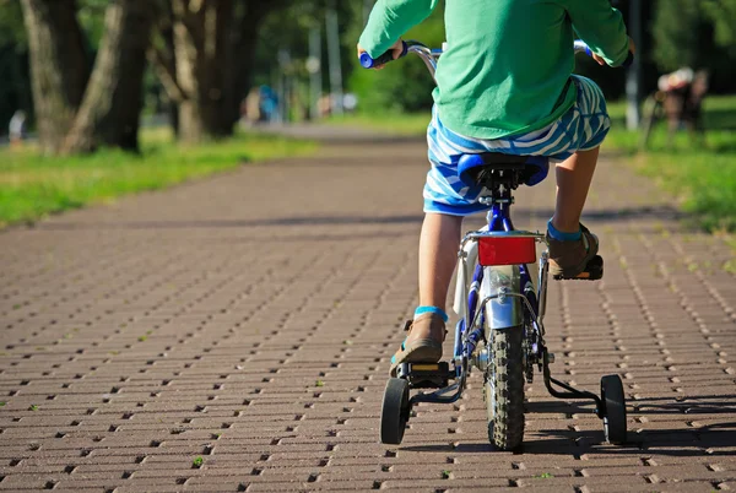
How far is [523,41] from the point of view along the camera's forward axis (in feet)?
12.4

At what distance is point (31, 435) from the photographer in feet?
14.7

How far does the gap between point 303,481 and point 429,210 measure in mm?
984

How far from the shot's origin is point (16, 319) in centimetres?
703

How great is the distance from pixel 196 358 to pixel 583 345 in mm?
1781

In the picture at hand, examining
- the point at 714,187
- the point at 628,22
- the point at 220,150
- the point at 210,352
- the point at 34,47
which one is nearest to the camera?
the point at 210,352

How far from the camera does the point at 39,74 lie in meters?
21.2

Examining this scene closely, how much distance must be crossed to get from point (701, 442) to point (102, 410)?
7.34 feet

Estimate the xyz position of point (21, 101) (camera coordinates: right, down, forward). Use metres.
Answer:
(-17.08, -7.16, 62.12)

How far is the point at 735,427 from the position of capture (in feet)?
14.2

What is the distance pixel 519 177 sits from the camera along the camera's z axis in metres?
3.92

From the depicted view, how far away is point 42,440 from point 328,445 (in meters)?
1.02

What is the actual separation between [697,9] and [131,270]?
128 ft

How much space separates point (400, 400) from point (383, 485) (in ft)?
1.21

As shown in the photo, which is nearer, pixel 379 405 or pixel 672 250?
pixel 379 405

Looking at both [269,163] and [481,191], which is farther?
[269,163]

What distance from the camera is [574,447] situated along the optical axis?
13.6 feet

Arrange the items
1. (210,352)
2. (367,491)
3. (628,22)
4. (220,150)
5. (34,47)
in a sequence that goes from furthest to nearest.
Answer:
(628,22)
(220,150)
(34,47)
(210,352)
(367,491)

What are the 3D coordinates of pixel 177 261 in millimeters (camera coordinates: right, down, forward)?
(-1393, 112, 9203)

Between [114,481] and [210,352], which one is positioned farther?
[210,352]

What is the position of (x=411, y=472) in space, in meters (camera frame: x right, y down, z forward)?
(0.13, 0.70, 3.91)

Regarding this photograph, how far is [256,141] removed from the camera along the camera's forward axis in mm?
28969

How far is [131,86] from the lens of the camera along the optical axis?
819 inches
